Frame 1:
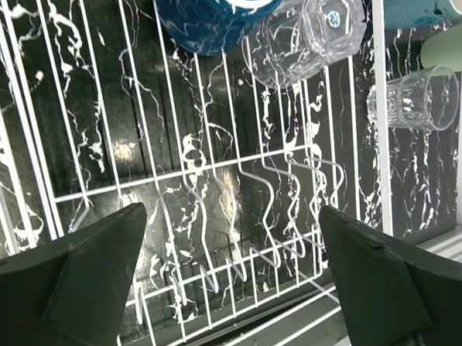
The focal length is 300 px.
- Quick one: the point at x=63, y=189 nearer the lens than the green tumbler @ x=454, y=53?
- Yes.
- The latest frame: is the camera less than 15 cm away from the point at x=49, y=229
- No.
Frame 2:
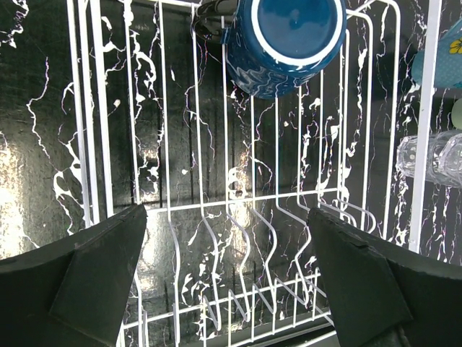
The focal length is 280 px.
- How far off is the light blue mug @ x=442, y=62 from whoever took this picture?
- 38.2 cm.
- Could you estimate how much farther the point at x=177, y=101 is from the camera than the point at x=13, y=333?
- 21.6 cm.
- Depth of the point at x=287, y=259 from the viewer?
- 36.5 cm.
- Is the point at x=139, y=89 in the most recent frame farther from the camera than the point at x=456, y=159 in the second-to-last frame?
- No.
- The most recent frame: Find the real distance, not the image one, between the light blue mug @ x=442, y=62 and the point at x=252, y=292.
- 40.1 cm.
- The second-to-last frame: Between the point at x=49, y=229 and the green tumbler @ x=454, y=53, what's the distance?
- 57.6 cm.
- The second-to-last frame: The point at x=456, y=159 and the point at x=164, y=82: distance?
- 60.0 cm.
